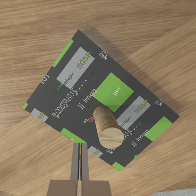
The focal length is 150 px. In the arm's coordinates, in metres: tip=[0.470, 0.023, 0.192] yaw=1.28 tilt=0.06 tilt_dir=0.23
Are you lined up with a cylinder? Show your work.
Cylinder: pixel (108, 128)
Going straight down, the gripper lands at: (79, 100)
Error right in the picture ≈ 0.034 m
Error up in the picture ≈ -0.010 m
Picture right, in the arm's axes = (cos(yaw), sin(yaw)) = (cos(1.28), sin(1.28)) = (0.287, 0.958)
Picture up, in the arm's axes = (-sin(yaw), cos(yaw)) = (-0.958, 0.287)
Move = error right · picture right + error up · picture up = 0.034 · (0.287, 0.958) + (-0.010) · (-0.958, 0.287) = (0.019, 0.030) m
Goal = tip + move = (0.470, 0.023) + (0.019, 0.030) = (0.489, 0.053) m
Distance to move = √(0.019² + 0.030²) = 0.036 m
Lined up (within 0.02 m)? 0.036 ≥ 0.02, so no
